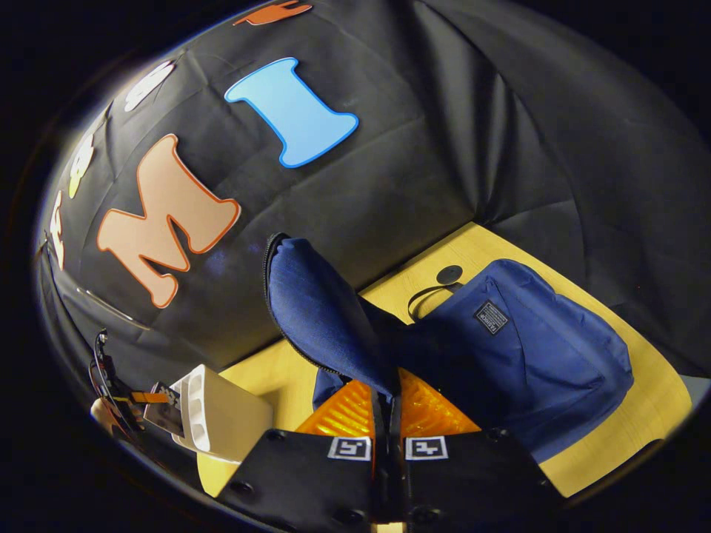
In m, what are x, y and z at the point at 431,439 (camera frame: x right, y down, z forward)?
(0.023, 0.068, 0.058)

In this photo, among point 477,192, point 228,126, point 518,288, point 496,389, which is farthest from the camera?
point 477,192

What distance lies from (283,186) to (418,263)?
1.181ft

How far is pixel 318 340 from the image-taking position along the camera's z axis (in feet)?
0.367

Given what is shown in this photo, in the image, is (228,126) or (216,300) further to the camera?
(216,300)

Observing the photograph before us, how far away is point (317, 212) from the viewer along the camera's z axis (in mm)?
442

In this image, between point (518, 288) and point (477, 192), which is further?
point (477, 192)

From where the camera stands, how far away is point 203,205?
38.4 cm

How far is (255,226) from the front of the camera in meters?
0.433

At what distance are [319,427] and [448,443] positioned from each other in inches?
2.02

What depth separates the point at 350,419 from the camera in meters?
0.081

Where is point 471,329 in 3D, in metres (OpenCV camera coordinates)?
(0.136, 0.086, 0.249)

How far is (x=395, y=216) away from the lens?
47.4cm

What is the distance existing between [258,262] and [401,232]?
0.314 m

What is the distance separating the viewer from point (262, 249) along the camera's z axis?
1.509ft

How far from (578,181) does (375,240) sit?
21.54 inches

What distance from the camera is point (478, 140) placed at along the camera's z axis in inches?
15.23
